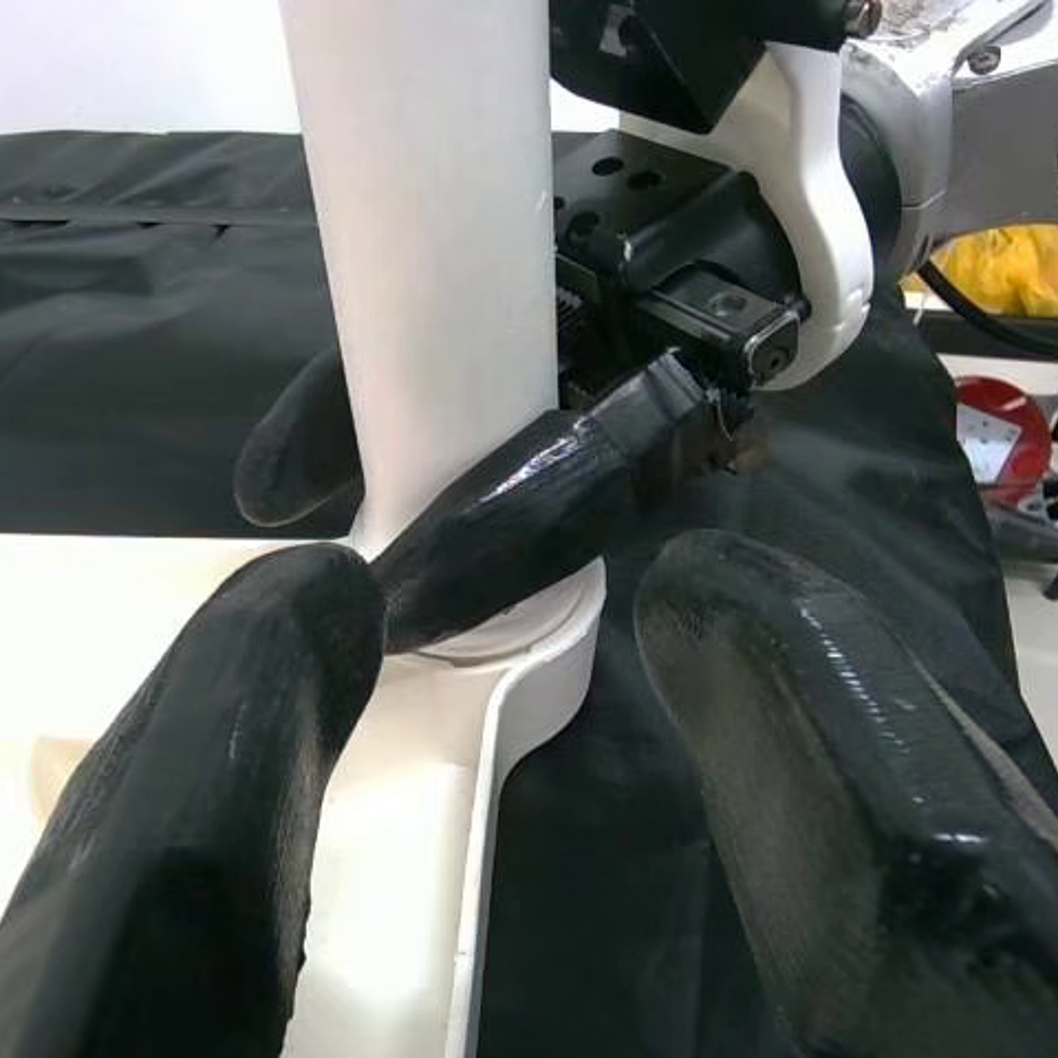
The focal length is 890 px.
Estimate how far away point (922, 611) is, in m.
0.249
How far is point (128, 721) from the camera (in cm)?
6.7
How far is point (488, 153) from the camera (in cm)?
13.7
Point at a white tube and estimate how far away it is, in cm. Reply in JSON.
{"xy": [426, 98], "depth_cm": 13.3}
